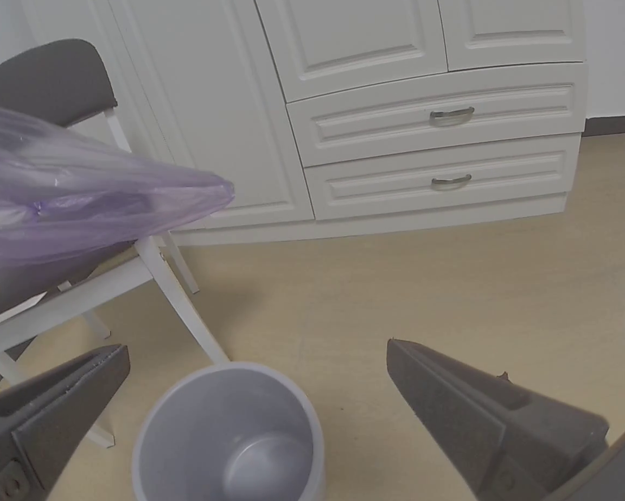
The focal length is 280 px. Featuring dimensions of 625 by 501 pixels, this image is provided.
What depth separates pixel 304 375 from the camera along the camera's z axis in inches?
23.08

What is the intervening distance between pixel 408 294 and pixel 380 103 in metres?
0.459

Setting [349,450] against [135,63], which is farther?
[135,63]

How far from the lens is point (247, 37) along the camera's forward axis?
53.8cm

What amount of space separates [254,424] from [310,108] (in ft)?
2.226

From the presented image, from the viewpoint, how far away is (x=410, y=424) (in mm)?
470

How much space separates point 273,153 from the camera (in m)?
0.742

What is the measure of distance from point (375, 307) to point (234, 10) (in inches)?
30.82

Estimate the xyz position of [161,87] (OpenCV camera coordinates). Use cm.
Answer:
(-41.2, -45.1, 62.8)

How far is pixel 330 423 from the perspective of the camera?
50.0 cm

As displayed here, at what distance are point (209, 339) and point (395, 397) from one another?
36.0 cm

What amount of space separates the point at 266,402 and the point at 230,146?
0.644m

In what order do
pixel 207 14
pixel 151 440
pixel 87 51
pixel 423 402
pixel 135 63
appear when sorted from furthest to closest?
pixel 135 63 → pixel 207 14 → pixel 87 51 → pixel 151 440 → pixel 423 402

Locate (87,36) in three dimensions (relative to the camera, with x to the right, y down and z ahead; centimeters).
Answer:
(-64.6, -62.5, 50.8)

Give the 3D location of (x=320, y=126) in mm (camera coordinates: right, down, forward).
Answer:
(28, -308, 674)

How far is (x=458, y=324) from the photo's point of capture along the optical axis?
23.64 inches

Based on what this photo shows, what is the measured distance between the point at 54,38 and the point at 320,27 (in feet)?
2.856

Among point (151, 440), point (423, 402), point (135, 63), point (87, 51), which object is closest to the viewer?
point (423, 402)

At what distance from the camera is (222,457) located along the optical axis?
1.417ft

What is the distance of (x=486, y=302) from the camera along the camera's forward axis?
0.623m

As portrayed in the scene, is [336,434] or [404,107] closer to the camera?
[336,434]

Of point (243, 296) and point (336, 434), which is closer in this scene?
point (336, 434)

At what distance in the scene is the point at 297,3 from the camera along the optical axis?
0.482m
